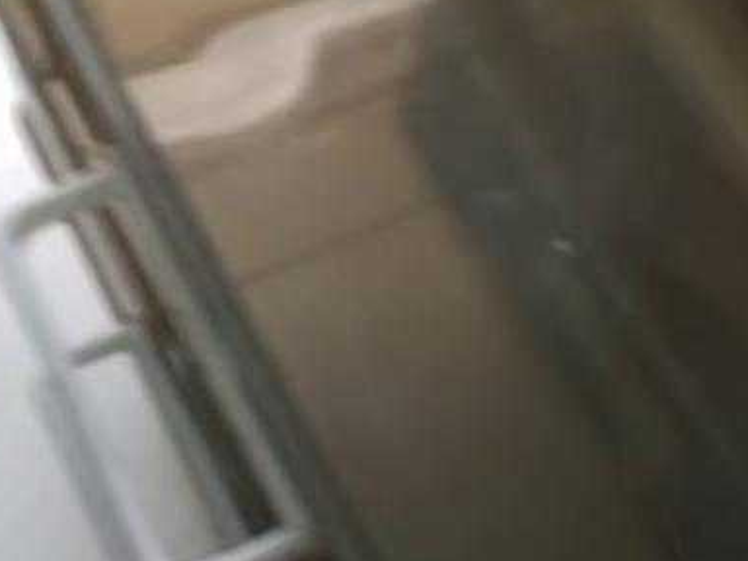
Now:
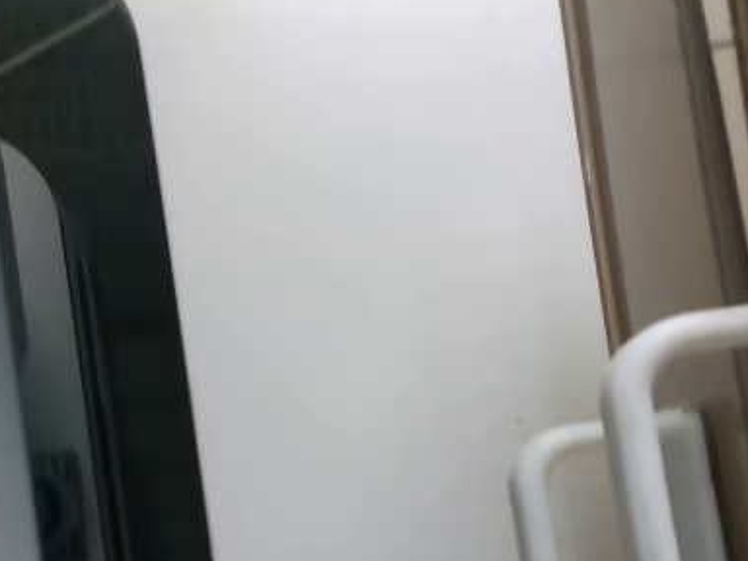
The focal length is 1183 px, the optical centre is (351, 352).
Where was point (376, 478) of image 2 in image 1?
[56, 500]
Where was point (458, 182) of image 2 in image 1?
[68, 268]
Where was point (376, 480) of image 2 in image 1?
[56, 502]
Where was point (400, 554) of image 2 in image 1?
[88, 553]
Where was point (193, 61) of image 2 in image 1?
out of view
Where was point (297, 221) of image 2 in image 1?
out of view
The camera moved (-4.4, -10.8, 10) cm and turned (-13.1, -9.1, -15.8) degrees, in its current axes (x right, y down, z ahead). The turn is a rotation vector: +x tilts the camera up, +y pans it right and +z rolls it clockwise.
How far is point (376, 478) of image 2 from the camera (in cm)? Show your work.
In image 1: (56, 500)
Lens distortion: small
Without the rotation = (56, 500) rotated by (13.1, 9.1, 15.8) degrees = (256, 172)
Shift in y = 172 - 478 = -306 px
Pixels from centre = 172 - 352 = -180 px
Depth = (focal length × move down - pixels from centre × move ahead) / shift = (1183 × (-10.8) - (-180) × 10) / (-306) = (-12776.4 - (-1800)) / (-306) = -10976.4 / (-306) = 35.9 cm
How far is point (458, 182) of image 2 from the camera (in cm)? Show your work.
In image 1: (68, 268)
Lens distortion: small
Without the rotation = (68, 268) rotated by (13.1, 9.1, 15.8) degrees = (322, -56)
Shift in y = -56 - 182 = -238 px
Pixels from centre = -56 - 352 = -408 px
Depth = (focal length × move down - pixels from centre × move ahead) / shift = (1183 × (-10.8) - (-408) × 10) / (-238) = (-12776.4 - (-4080)) / (-238) = -8696.4 / (-238) = 36.5 cm
